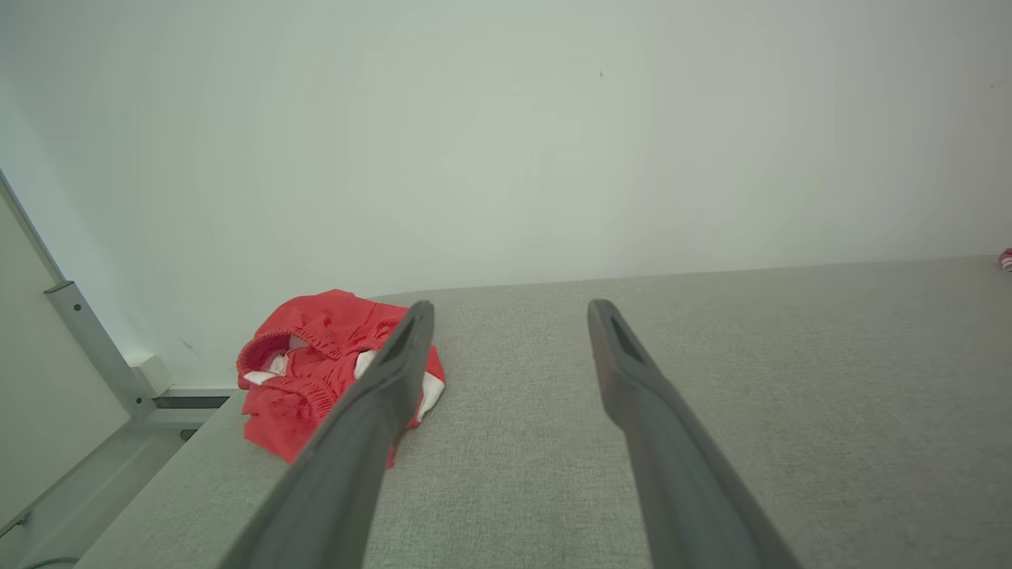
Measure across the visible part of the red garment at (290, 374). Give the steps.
True size ~ 16.9 cm
Edges: (245, 433), (353, 295)
Apparent size = sqrt((353 - 245)**2 + (433 - 295)**2) = 175 px
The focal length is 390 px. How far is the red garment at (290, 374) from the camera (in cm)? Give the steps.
Distance = focal length * true size / apparent size = 390 * 16.9 / 175 = 37.7 cm
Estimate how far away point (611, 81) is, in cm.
53.6
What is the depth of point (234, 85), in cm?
57.6
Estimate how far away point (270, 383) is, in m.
0.306
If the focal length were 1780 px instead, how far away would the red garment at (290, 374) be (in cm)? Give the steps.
Distance = focal length * true size / apparent size = 1780 * 16.9 / 175 = 171.9 cm
